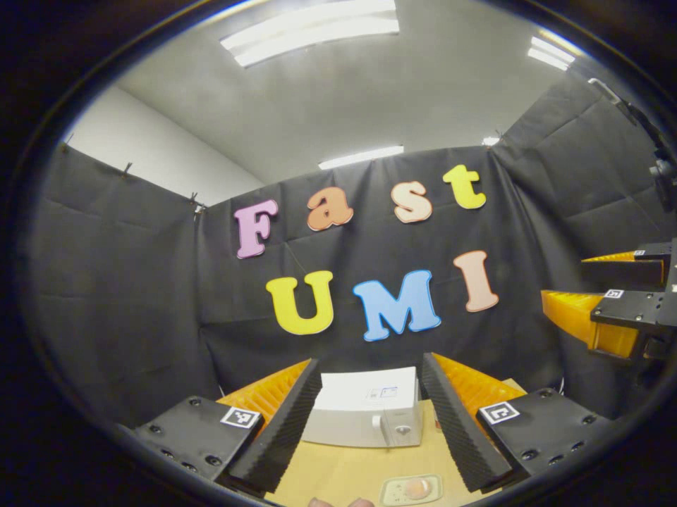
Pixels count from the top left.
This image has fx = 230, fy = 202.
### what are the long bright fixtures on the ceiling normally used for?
They light up the room.

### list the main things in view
Colored letters on black curtains, a white box-shaped appliance, a tan tabletop, gripper jaws, another gripper at the right, and ceiling lights.

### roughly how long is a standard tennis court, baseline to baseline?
about 23.8 m (78 ft)

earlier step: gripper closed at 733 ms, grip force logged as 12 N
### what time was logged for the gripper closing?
733 ms

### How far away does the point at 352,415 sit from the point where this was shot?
0.50 m

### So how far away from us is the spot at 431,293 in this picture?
0.99 m

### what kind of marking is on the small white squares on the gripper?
black-and-white fiducial marker pattern

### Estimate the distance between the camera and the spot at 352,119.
2.42 m

